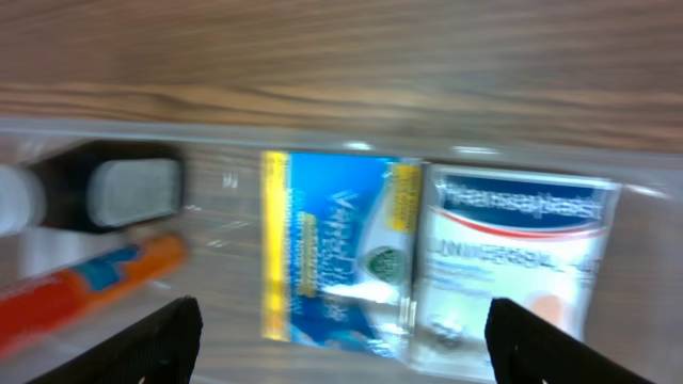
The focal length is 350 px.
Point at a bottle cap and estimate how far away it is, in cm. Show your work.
Pixel: (22, 195)
Edges: (22, 169), (22, 229)
Size in pixels = 229 - 169 = 60 px
Actual size ≈ 2.5 cm
Distance from the camera = focal length × actual size / size in pixels = 350 × 2.5 / 60 = 14.6 cm
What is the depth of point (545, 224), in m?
0.15
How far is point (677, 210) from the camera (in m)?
0.18
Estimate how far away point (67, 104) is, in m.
0.25
